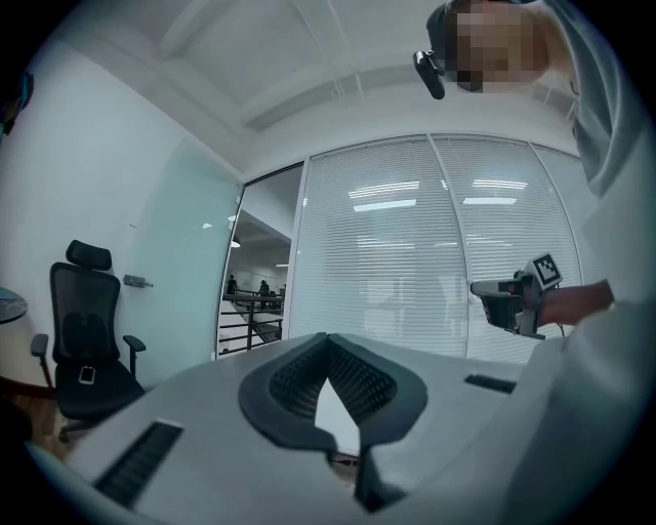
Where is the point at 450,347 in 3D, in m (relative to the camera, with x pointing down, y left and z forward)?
(0.472, -0.672, 0.653)

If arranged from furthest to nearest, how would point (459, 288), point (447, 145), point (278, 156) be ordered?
point (278, 156)
point (447, 145)
point (459, 288)

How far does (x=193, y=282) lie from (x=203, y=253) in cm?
29.1

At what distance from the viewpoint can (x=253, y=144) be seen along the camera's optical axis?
75.85 inches

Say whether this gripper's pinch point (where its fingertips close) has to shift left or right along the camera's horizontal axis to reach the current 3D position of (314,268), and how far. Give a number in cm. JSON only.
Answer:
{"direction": "left", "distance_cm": 10.2}

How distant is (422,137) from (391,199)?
2.380 ft

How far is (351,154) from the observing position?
1.23m

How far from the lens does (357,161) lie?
1183 millimetres

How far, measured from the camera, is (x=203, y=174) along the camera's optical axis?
1198 millimetres

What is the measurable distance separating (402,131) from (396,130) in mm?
64

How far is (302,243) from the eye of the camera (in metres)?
1.14

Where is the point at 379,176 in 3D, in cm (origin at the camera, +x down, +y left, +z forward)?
(-64.8, -39.8, 107.0)

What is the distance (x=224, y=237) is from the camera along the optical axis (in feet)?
4.89

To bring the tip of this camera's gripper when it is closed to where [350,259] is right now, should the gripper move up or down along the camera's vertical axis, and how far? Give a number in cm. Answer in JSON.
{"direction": "up", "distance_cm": 6.2}

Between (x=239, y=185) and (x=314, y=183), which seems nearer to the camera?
(x=314, y=183)

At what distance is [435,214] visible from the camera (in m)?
0.85

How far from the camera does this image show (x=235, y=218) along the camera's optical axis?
1.61 m

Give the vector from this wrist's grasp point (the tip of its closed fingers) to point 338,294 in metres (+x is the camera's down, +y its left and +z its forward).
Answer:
(0.158, -0.061, 0.848)

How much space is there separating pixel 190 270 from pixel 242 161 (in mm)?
1607

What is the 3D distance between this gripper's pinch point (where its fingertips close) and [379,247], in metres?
0.90

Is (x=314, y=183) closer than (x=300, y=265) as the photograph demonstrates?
No

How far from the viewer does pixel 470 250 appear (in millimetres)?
717

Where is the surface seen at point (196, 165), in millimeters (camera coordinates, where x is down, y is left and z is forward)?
(-951, 1304, 1111)

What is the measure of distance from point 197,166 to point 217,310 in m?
1.48

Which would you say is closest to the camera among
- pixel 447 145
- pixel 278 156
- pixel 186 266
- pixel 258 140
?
pixel 447 145

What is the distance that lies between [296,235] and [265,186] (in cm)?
148.4

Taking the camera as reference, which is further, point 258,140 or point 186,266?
point 258,140
